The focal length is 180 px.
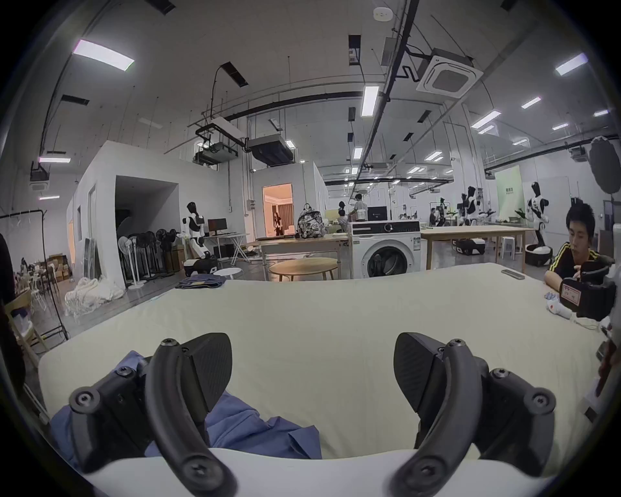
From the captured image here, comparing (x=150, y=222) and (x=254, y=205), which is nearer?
(x=150, y=222)

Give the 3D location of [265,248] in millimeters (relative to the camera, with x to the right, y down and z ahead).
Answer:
(-431, 0, 1714)

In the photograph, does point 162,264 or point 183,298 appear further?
point 162,264

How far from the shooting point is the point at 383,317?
536 mm

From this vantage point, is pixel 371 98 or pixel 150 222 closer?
pixel 371 98

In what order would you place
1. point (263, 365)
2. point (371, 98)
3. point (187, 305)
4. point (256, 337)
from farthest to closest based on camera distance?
1. point (371, 98)
2. point (187, 305)
3. point (256, 337)
4. point (263, 365)

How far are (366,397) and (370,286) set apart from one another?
603 mm

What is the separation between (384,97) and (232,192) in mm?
5436

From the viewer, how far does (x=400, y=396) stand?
0.783 ft

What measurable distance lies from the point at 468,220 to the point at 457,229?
286.5 centimetres

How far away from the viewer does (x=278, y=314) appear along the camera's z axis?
0.620 metres

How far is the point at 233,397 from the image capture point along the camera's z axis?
0.256 metres

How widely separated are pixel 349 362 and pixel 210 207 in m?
6.114

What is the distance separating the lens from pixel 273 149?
5.044 m

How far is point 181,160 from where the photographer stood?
13.064 feet

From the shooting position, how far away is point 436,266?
3122mm

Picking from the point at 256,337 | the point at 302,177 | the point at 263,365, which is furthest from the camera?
the point at 302,177

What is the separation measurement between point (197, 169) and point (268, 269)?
4890mm

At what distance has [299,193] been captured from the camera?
6345 mm

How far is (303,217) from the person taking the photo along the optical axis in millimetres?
1742

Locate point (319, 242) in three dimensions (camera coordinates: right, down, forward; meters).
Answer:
(0.070, -0.055, 1.561)

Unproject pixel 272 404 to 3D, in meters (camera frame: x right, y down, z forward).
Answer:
(-0.070, 0.283, 0.252)

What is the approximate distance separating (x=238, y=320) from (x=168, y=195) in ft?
17.680
